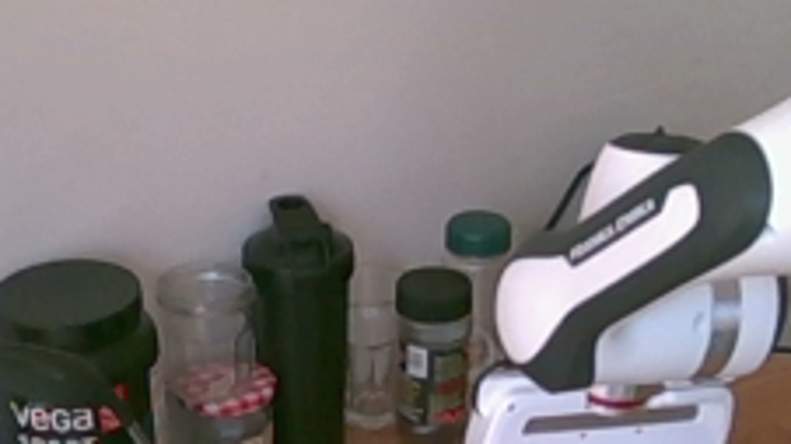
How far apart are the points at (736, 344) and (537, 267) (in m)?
0.132
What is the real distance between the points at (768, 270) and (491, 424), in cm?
31.6
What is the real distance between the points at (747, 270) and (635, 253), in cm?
6.3
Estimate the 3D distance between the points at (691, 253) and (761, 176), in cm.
5.3
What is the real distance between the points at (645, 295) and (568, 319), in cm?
6.5
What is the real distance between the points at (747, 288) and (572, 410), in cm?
18.7
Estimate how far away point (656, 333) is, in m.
0.819
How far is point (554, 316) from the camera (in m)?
0.802
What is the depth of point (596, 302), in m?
0.764
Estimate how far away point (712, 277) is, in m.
0.706
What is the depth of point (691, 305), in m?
0.821
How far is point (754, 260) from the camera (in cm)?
67.9
